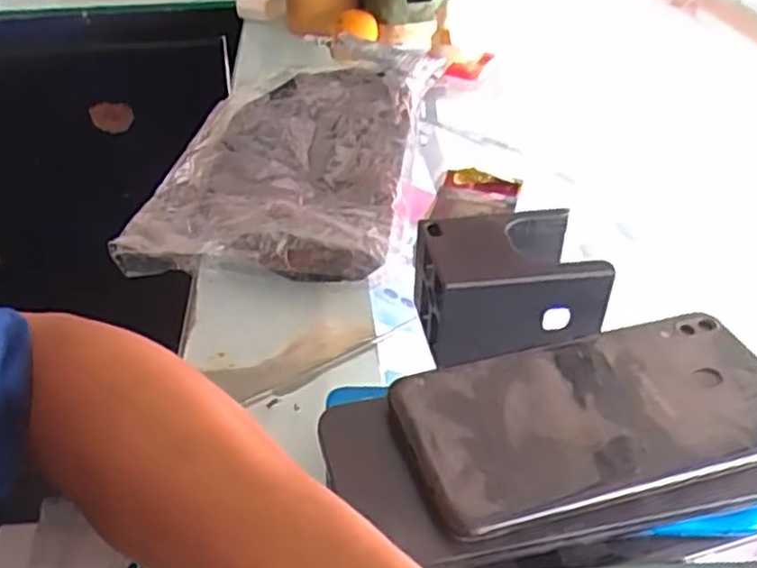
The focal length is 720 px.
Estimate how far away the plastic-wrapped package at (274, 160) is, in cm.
54.2
